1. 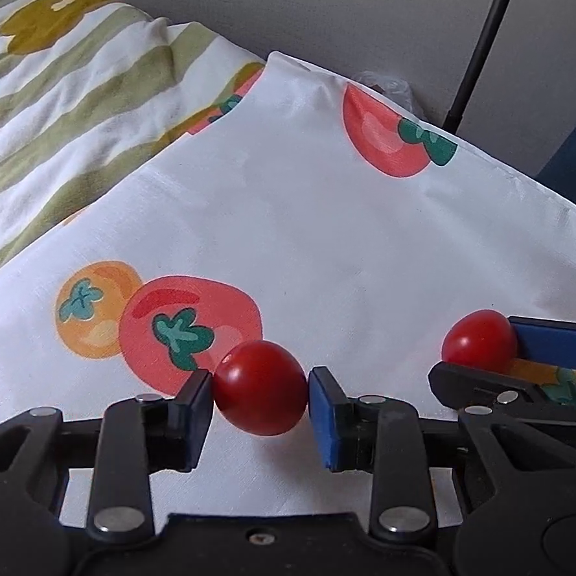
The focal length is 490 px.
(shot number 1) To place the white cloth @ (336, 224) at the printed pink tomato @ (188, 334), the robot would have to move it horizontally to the left in the image.
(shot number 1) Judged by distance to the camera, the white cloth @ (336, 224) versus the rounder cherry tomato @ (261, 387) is farther.
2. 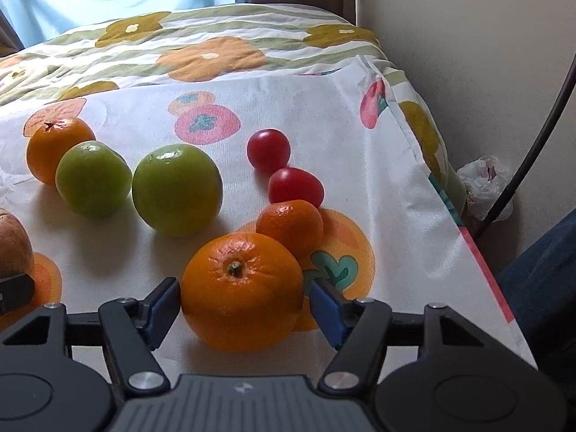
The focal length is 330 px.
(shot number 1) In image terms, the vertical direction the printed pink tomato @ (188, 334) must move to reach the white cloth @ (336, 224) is up.
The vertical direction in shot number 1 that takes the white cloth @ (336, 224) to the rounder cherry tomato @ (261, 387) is down.
